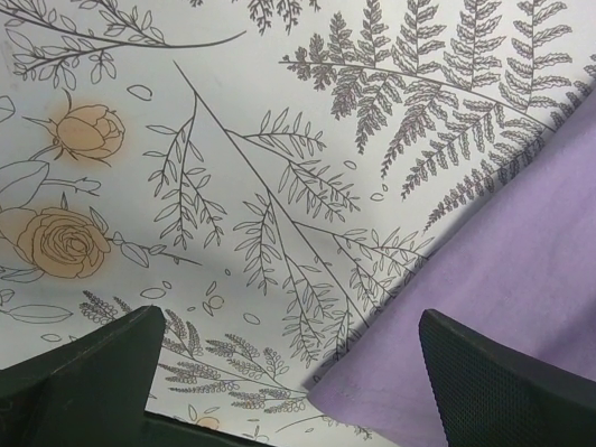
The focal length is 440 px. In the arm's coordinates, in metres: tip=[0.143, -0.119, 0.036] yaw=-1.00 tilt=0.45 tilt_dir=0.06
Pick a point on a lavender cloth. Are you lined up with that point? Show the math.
Lavender cloth: pixel (550, 272)
Where the gripper would land: (273, 282)
Gap right in the image ≈ 0.126 m
Gap up in the image ≈ -0.009 m (measured parallel to the ground, though from here the point appears above the landing spot)
Image right, in the arm's axes = (cos(yaw), sin(yaw)) = (cos(-1.00), sin(-1.00)) = (0.540, -0.841)
Image up, in the arm's axes = (-sin(yaw), cos(yaw)) = (0.841, 0.540)
Move = gap right · image right + gap up · image up = 0.126 · (0.540, -0.841) + (-0.009) · (0.841, 0.540) = (0.060, -0.111) m
New position = tip + move = (0.143, -0.119) + (0.060, -0.111) = (0.203, -0.230) m
Distance to move = √(0.060² + (-0.111)²) = 0.126 m
Lined up (within 0.02 m)? 0.126 ≥ 0.02, so no
